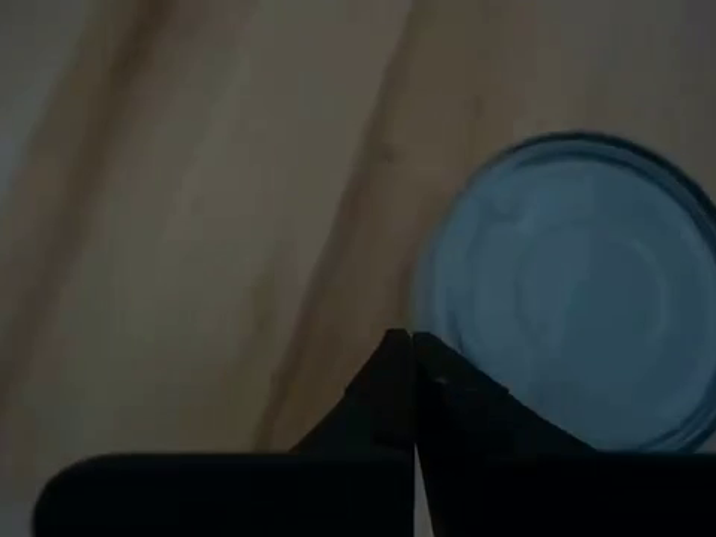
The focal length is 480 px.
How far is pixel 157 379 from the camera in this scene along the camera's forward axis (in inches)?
5.22

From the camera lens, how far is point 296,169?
147 millimetres

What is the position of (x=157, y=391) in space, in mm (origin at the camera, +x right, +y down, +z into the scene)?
(-54, 33, 132)

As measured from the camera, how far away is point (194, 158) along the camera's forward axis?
0.145 meters

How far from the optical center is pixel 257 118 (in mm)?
149

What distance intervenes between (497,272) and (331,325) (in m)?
0.049

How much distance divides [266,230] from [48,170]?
6.4cm

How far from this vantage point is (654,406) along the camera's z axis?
129 mm

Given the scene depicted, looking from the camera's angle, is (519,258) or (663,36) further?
(663,36)

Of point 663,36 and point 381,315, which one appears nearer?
point 381,315

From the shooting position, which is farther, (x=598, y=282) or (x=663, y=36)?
(x=663, y=36)

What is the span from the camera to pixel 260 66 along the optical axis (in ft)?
0.499

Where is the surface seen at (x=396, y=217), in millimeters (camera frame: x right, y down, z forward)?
(12, -16, 147)

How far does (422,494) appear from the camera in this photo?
5.18 inches

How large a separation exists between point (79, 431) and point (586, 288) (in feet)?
0.467

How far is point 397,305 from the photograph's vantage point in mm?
142

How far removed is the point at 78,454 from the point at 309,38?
13.8 cm
